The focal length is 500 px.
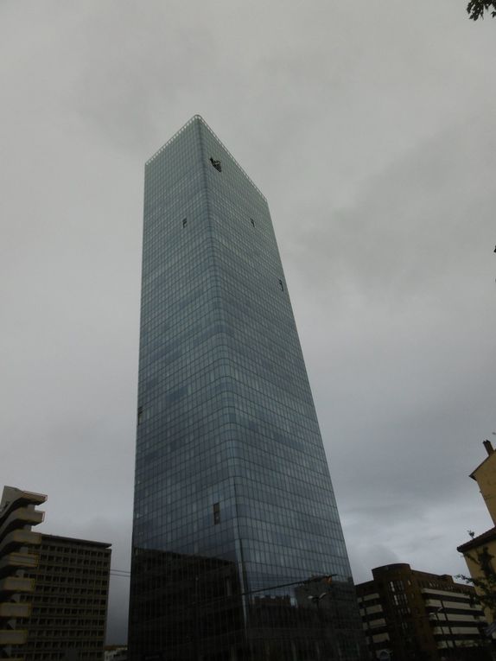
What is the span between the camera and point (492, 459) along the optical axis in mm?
58750

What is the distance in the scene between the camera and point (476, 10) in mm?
16062

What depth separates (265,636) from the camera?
257 feet

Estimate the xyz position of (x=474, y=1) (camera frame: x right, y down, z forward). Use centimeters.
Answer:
(729, -1058, 1595)

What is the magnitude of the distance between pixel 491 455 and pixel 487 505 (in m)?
6.05

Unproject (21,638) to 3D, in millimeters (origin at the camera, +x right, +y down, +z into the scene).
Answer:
(-30369, 41302, 66438)

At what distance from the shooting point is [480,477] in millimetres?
59719

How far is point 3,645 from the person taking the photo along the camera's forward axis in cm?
6656

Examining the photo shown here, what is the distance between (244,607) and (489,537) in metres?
43.8

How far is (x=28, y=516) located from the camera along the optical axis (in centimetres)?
7281

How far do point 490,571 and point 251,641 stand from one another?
4866 centimetres

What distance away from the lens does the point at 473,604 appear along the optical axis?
39312 millimetres

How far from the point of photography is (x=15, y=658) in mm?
67812

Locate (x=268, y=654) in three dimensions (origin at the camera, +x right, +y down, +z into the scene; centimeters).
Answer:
(312, 4983, 7631)

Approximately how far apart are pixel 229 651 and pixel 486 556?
2080 inches

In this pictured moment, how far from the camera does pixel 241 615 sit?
7838cm
